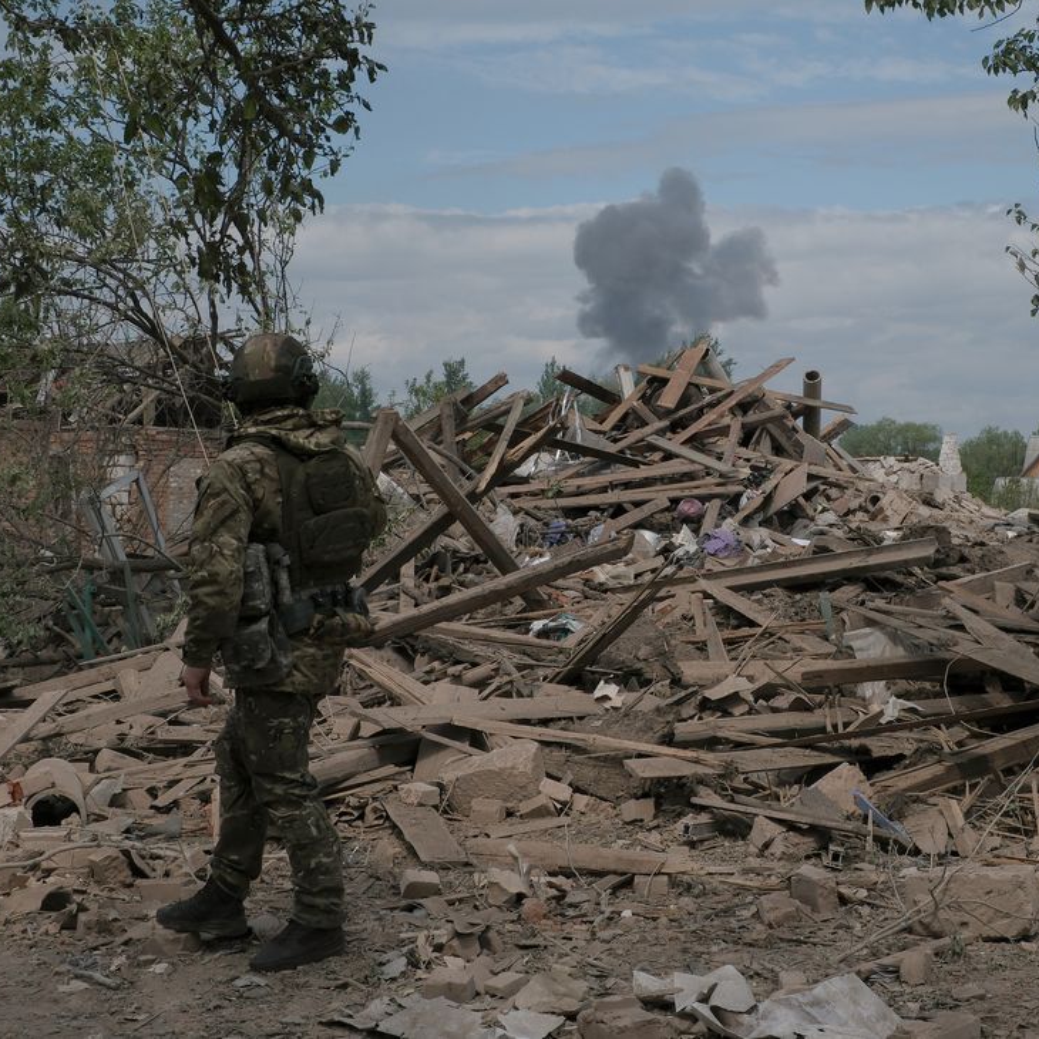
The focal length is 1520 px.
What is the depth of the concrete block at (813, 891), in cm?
631.2
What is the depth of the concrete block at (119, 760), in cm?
848.4
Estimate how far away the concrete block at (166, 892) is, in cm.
641.8
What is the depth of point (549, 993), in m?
5.191
